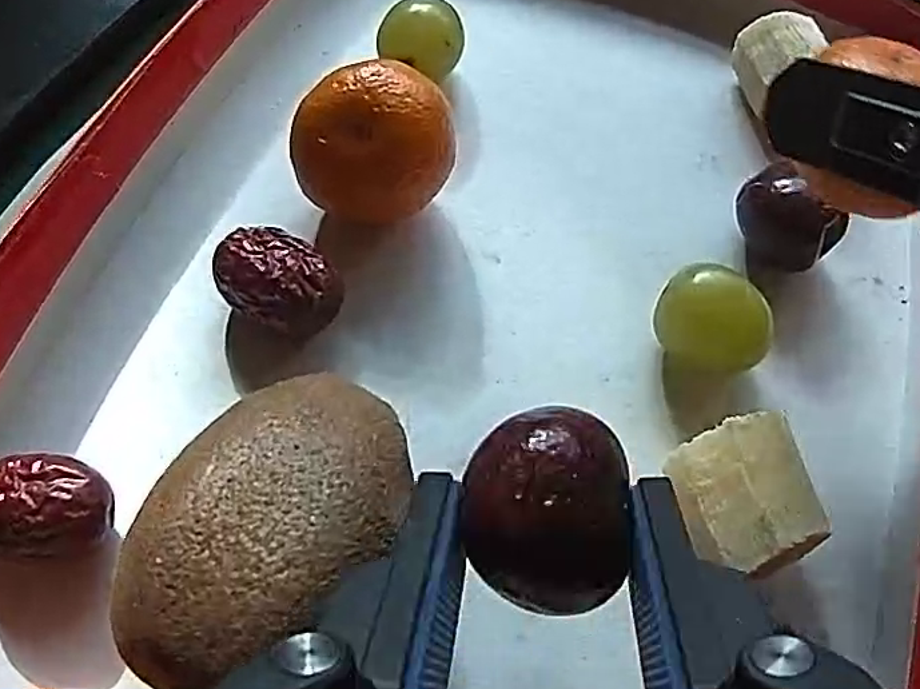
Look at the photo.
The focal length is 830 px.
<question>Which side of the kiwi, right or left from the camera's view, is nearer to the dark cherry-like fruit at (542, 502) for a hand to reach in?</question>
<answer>Right.</answer>
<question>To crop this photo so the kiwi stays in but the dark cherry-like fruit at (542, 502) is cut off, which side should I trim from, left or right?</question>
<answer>Right.</answer>
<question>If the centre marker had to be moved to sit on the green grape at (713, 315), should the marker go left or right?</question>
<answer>Right.</answer>
